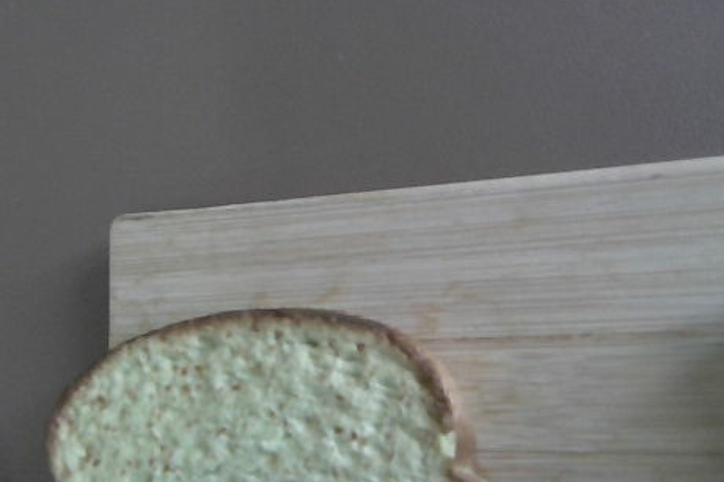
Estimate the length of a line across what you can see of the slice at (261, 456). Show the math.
Real span ~ 10.0 cm
Endpoints: (49, 456), (475, 456)
Span in pixels = 475 - 49 = 426 px
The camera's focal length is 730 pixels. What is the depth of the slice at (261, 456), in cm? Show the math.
Depth = focal length * real span / span in pixels = 730 * 10.0 / 426 = 17.1 cm
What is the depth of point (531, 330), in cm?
17.2
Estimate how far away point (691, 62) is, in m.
0.19
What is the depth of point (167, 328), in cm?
17.4
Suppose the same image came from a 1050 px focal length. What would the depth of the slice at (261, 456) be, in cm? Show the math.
Depth = focal length * real span / span in pixels = 1050 * 10.0 / 426 = 24.6 cm
